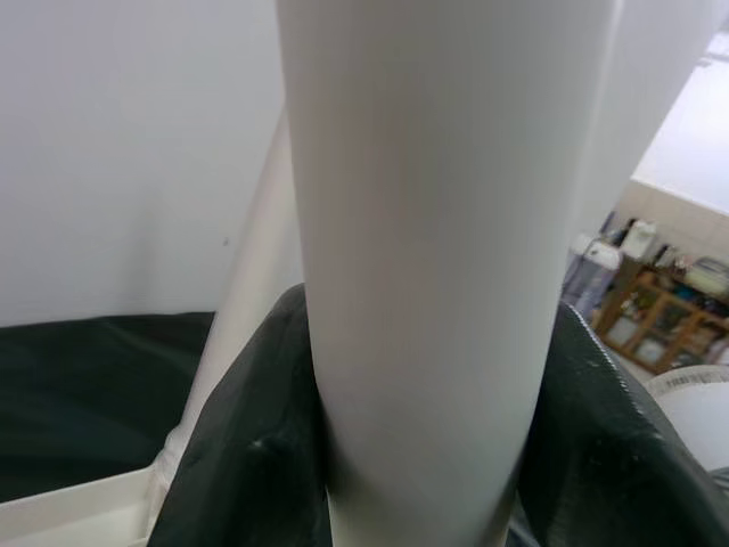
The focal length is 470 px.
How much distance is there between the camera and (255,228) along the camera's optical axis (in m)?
0.268

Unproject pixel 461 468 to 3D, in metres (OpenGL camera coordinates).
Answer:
(0.012, -0.025, -0.059)

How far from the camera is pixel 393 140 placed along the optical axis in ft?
0.175

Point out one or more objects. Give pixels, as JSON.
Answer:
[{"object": "leg", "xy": [420, 227]}]

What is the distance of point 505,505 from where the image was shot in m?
0.066

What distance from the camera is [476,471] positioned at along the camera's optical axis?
6.0 cm

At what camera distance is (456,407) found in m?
0.056

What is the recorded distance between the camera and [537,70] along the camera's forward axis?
0.169 ft

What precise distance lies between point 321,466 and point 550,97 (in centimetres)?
5.6

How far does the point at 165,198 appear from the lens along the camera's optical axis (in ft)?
1.531

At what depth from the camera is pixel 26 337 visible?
0.432 meters

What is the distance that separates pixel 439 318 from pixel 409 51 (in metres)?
0.029

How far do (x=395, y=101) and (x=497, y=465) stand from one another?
4.8 cm

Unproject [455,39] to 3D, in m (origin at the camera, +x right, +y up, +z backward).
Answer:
(0.009, 0.024, -0.049)
